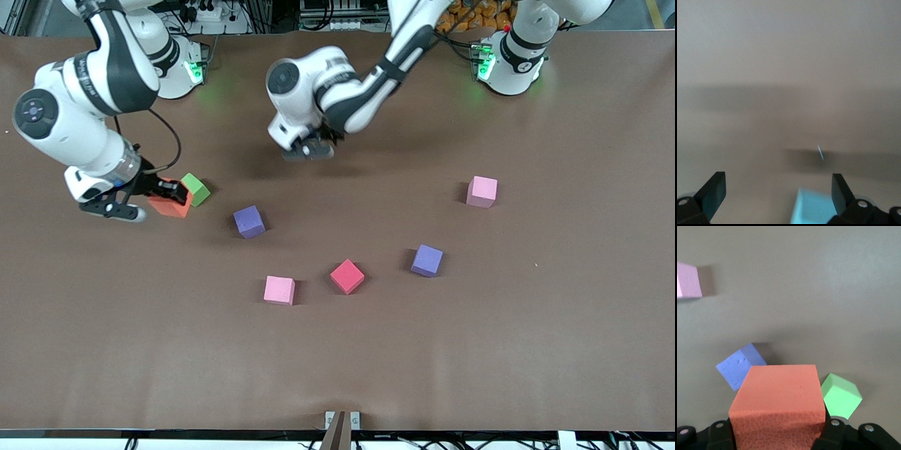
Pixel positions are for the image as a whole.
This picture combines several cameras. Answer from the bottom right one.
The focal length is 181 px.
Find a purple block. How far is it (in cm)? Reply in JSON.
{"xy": [740, 365], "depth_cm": 32.6}
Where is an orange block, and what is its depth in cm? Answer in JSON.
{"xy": [777, 403], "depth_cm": 12.8}
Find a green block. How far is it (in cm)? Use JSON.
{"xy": [841, 395], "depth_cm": 31.8}
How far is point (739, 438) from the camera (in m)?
0.127
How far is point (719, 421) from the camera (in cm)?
11.4
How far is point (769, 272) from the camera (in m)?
0.348
